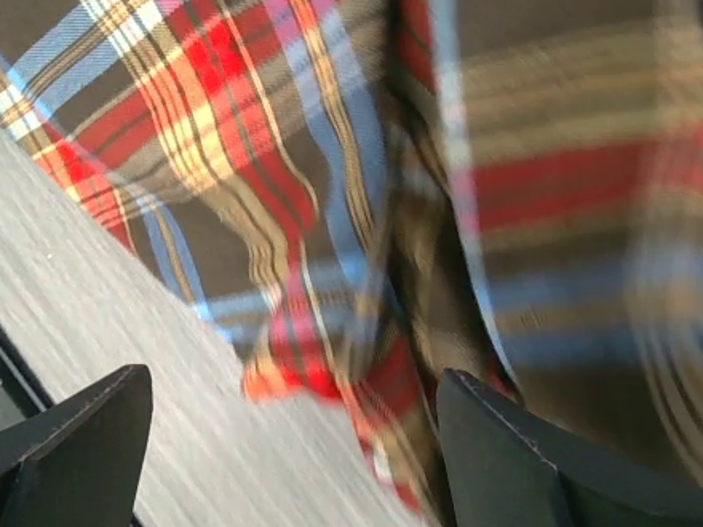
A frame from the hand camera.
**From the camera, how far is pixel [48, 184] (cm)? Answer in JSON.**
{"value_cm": 29.3}

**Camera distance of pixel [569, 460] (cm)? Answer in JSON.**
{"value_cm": 9.0}

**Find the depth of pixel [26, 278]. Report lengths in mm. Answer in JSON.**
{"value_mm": 310}

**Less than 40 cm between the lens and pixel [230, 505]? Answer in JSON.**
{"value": true}

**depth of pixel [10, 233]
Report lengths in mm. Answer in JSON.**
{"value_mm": 308}

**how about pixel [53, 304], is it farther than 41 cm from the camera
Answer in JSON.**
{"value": false}

